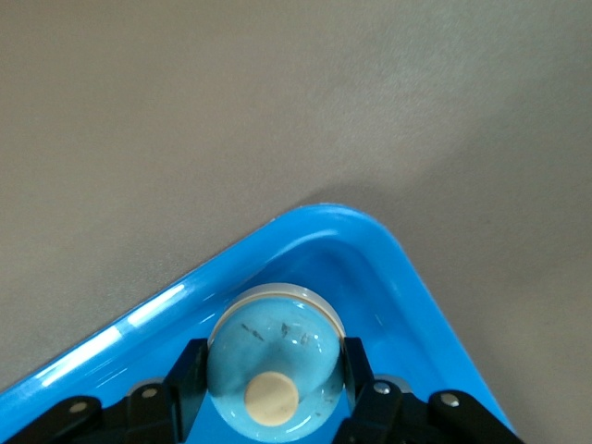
> Work out how far the bright-blue tray seen at (394, 254) is from the camera's viewpoint.
14.9 centimetres
> Camera distance of the blue bell seen at (270, 356)?
13.1 centimetres
> What distance is point (559, 66) from the camera at?
17.1 centimetres
> Please determine how far apart the bright-blue tray seen at (394, 254) and the blue bell seen at (270, 356) are.
6.4 centimetres
> How far back from the lens is point (326, 427)?
18.8 centimetres
> Tell me the distance from the viewpoint to point (408, 94).
17.4 centimetres
> depth of point (470, 165)
17.7 centimetres
> Under 10 centimetres from the camera, point (526, 121)? True or false?
False
